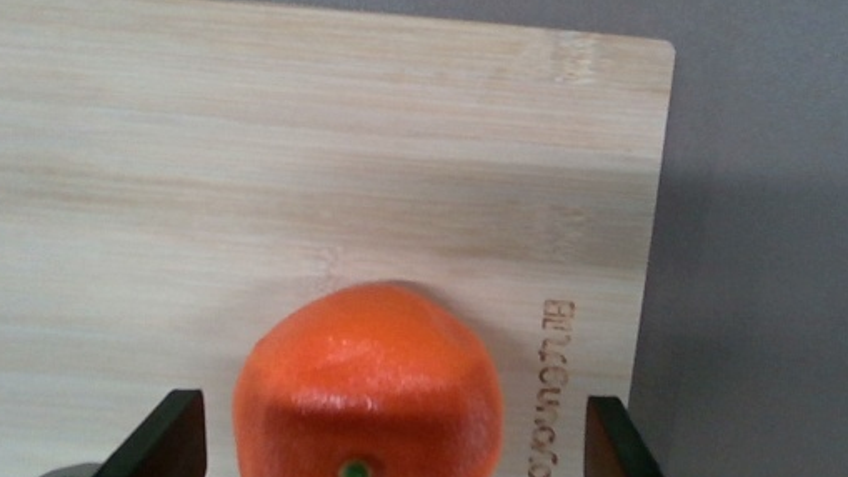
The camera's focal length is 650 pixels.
> Distance between end-effector fingertips and the board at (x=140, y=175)? [meters] Reply in plain English.
The gap between the jaw tips and the board is about 0.113 metres.
> What planar nudge makes the fingers point straight at the orange? [meters] Reply in plain English.
The planar move that aligns the end effector with the orange is 0.007 metres to the left and 0.009 metres up.
> Depth estimate for the orange, please. [meters] Reply in plain English.
In this image, the depth of the orange is roughly 0.158 metres.
